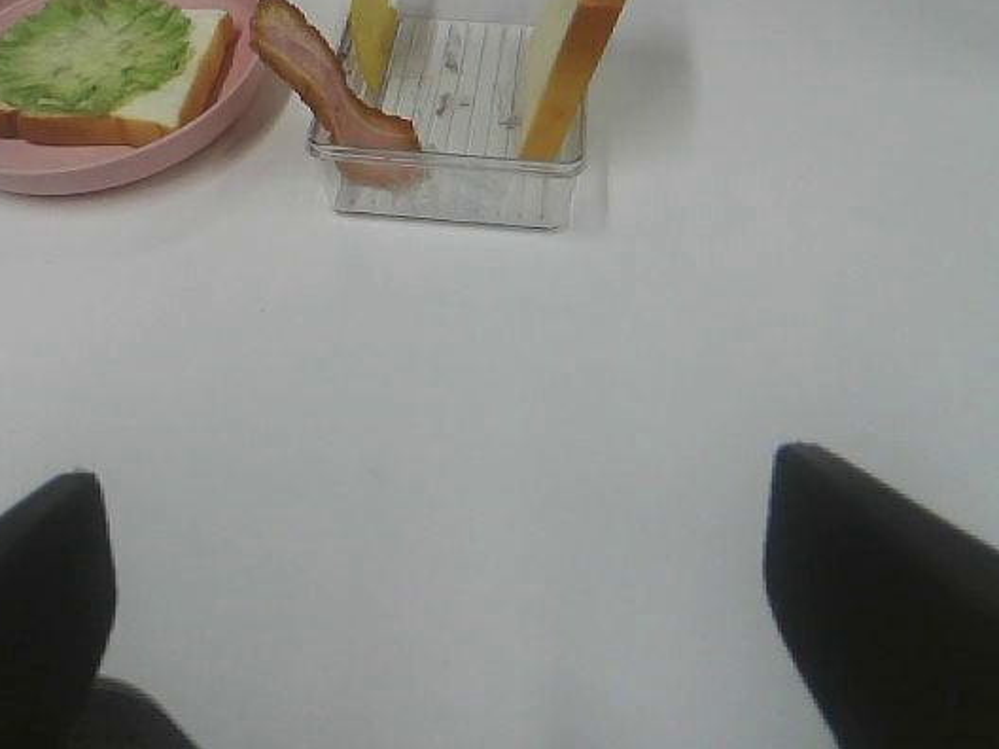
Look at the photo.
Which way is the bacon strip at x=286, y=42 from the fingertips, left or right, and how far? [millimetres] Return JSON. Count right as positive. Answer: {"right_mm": -56}
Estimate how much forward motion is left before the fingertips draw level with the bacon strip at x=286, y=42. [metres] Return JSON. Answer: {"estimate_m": 0.348}
